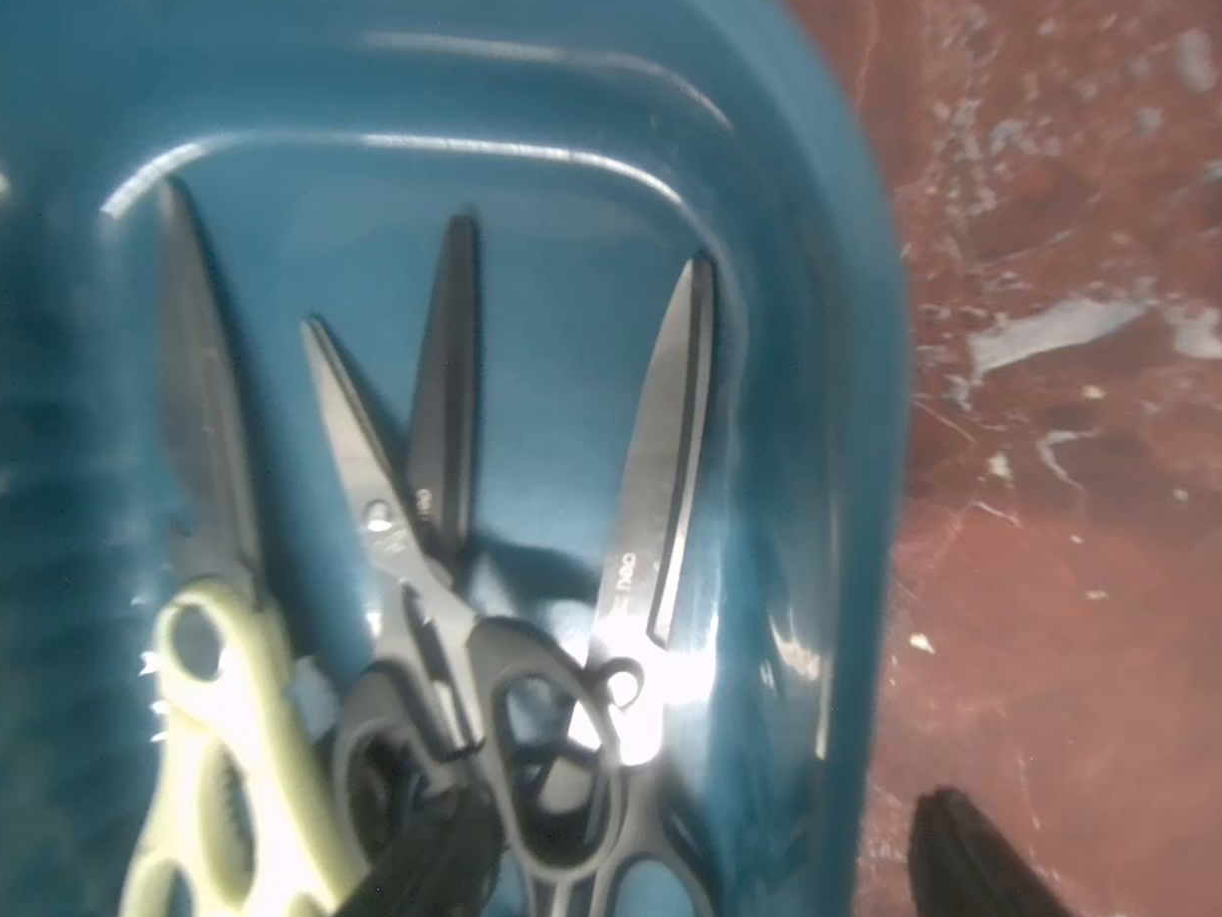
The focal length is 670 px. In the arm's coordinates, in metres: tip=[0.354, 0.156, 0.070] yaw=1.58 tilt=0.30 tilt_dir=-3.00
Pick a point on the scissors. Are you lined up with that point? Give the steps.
Scissors: at (428, 733)
Spot straight below the gripper: (708, 649)
Gap right in the image ≈ -0.056 m
Gap up in the image ≈ -0.011 m
Image right, in the arm's axes = (cos(yaw), sin(yaw)) = (cos(1.58), sin(1.58)) = (-0.009, 1.000)
Image up, in the arm's axes = (-sin(yaw), cos(yaw)) = (-1.000, -0.009)
Move = gap right * image right + gap up * image up = -0.056 * (-0.009, 1.000) + (-0.011) * (-1.000, -0.009) = (0.012, -0.056) m
New position = tip + move = (0.354, 0.156) + (0.012, -0.056) = (0.366, 0.100) m
Length of the move = sqrt(0.012^2 + (-0.056)^2) = 0.057 m
Lined up (within 0.02 m)? 0.057 >= 0.02, so no
